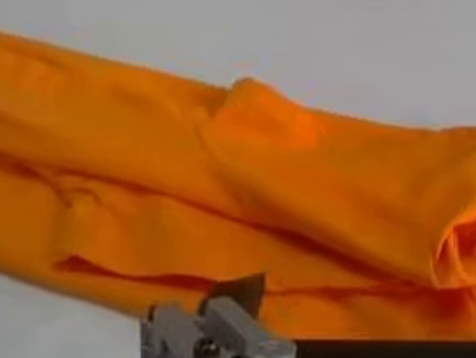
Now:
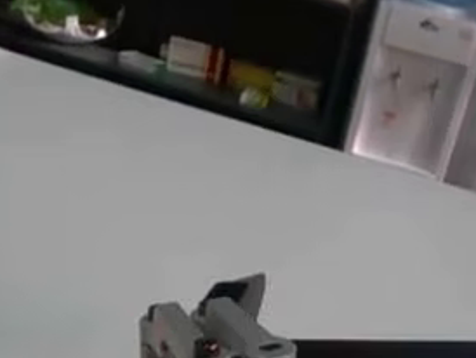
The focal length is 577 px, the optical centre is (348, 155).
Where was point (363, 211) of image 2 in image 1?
out of view
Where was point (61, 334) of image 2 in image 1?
[149, 63]
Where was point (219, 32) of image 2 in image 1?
out of view
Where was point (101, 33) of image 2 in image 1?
out of view
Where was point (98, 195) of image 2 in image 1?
out of view
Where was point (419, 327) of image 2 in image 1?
out of view
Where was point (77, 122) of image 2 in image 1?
out of view
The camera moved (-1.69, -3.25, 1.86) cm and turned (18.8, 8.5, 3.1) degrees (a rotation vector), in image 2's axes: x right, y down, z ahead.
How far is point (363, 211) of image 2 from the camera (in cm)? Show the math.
Match in image 1: out of view, so can't triangulate
Estimated depth ≈ 54.0 cm
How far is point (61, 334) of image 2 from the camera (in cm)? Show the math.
Match in image 1: (149, 63)
Lens distortion: small
With the camera's turn undone = (149, 63) rotated by (-18.8, -8.5, -3.1) degrees = (46, 269)
Disparity in y = 269 − 334 = -65 px
Pixels from centre = 269 − 155 = 114 px
Depth = (focal length × move down − pixels from centre × move ahead) ÷ disparity = (577 × (-3.25) − 114 × 1.86) ÷ (-65) = (-1875.25 − 212.04) ÷ (-65) = -2087.29 ÷ (-65) = 32.1 cm
